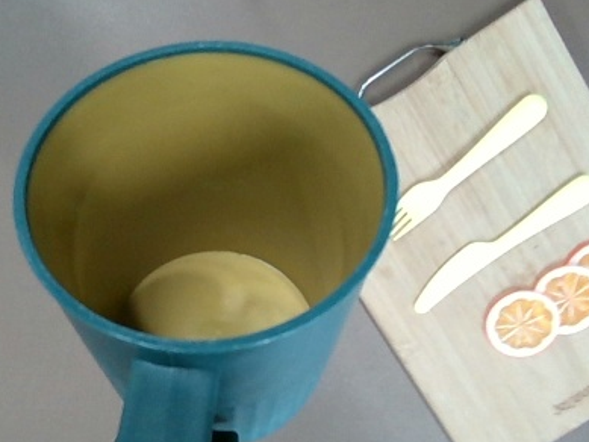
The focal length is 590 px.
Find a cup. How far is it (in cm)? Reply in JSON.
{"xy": [199, 149], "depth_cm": 16.7}
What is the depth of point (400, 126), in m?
0.467
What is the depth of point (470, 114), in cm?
46.6
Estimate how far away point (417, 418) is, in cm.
51.9
